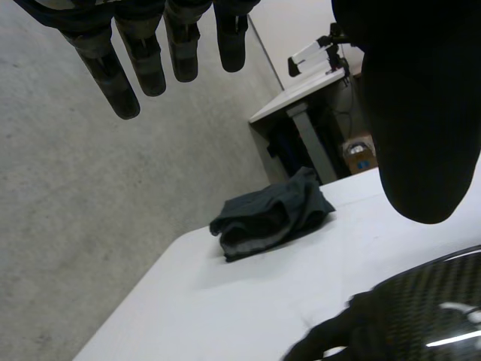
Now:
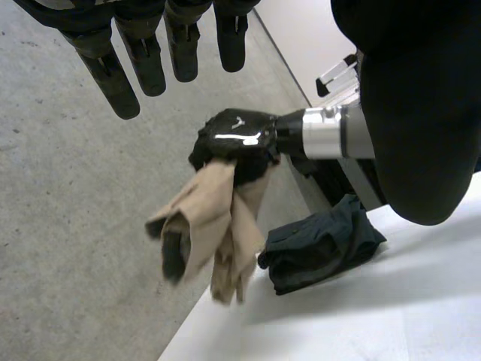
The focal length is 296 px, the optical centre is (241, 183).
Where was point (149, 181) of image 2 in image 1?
[103, 144]
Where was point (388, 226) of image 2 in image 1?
[340, 198]
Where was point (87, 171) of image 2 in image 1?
[30, 126]
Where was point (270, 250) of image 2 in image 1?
[223, 217]
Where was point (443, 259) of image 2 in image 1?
[385, 228]
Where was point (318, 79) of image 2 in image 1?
[290, 58]
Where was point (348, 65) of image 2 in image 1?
[320, 46]
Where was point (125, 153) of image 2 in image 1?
[77, 111]
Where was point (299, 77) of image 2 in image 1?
[272, 56]
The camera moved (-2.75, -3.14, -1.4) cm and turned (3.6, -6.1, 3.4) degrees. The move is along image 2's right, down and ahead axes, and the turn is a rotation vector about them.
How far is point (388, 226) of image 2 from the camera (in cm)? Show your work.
Same point in image 1: (340, 198)
Lens distortion: small
Without the rotation = (340, 198) rotated by (-3.6, 6.1, -3.4) degrees = (378, 211)
Shift in y = 211 - 226 = -15 px
Pixels from centre = 211 - 183 = 28 px
Depth = (focal length * move down - pixels from centre * move ahead) / shift = (296 * (-3.14) - 28 * (-1.4)) / (-15) = (-929.44 - (-39.2)) / (-15) = -890.24 / (-15) = 59.3 cm
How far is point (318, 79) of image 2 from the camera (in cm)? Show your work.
Same point in image 1: (290, 58)
Lens distortion: small
Without the rotation = (290, 58) rotated by (-3.6, 6.1, -3.4) degrees = (314, 73)
Shift in y = 73 - 79 = -6 px, too small to triangulate
Estimated depth ~ 187.0 cm
